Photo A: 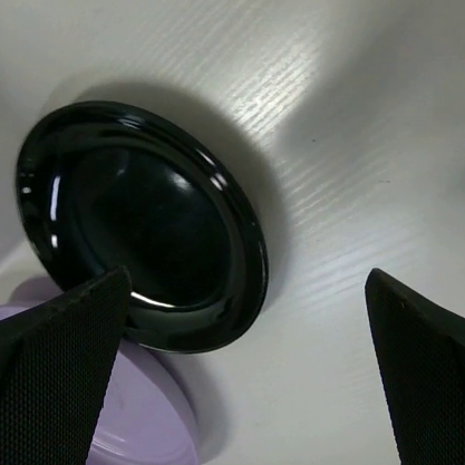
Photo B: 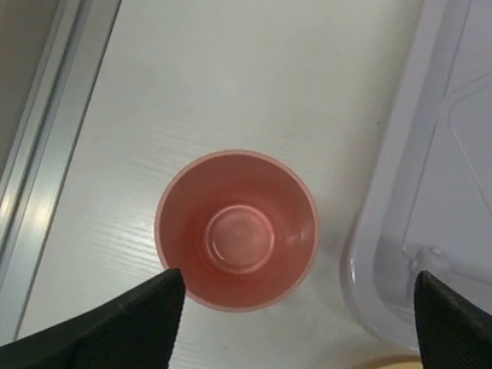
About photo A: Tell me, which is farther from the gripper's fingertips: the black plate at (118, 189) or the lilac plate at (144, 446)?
the lilac plate
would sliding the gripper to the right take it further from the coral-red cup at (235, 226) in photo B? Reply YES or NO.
YES
